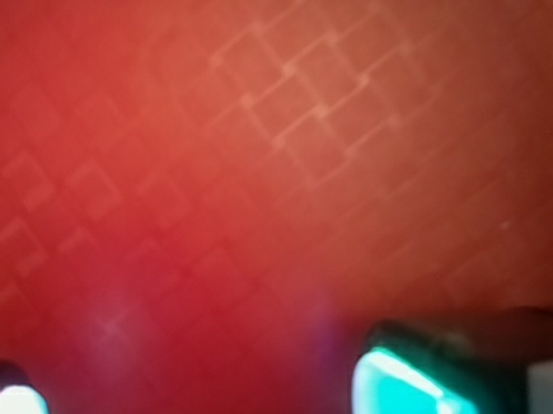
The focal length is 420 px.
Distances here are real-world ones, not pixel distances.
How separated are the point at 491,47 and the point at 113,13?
0.060 metres

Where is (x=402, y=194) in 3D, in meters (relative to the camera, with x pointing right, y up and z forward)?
(0.020, 0.002, 0.070)

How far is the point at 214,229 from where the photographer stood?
0.067m

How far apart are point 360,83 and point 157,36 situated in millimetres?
33

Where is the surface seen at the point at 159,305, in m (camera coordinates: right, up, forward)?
(-0.019, -0.016, 0.066)

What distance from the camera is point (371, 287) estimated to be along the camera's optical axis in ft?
0.227

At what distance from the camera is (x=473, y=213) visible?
0.233 ft

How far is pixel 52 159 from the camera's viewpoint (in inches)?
2.50

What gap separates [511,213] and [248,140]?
0.144ft

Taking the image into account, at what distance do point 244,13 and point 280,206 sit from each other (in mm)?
31

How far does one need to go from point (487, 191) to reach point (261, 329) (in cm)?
4.2

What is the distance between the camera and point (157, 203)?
66mm

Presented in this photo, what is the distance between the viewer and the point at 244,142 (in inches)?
2.64

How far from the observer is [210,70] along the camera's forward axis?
6.6 cm

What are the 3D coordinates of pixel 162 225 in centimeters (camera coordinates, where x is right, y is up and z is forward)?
(-1.8, -0.3, 6.6)

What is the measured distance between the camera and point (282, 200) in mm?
68

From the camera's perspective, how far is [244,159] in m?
0.067

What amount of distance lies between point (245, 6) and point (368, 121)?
0.086ft
